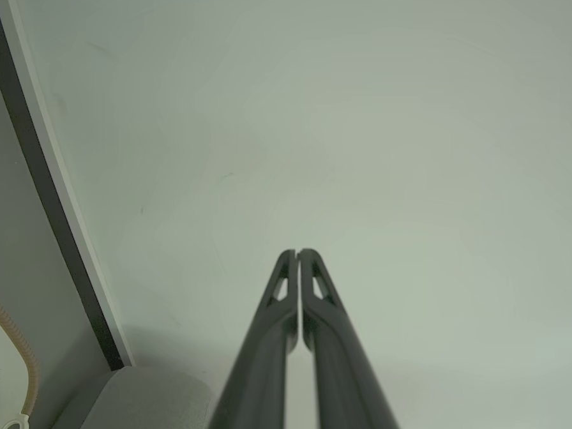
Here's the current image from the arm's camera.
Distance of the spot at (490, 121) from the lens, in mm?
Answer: 523
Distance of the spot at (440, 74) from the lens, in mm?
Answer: 498
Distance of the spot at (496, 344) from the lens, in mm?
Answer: 731
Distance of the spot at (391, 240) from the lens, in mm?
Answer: 627
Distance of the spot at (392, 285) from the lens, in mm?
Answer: 673
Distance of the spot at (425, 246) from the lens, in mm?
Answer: 628
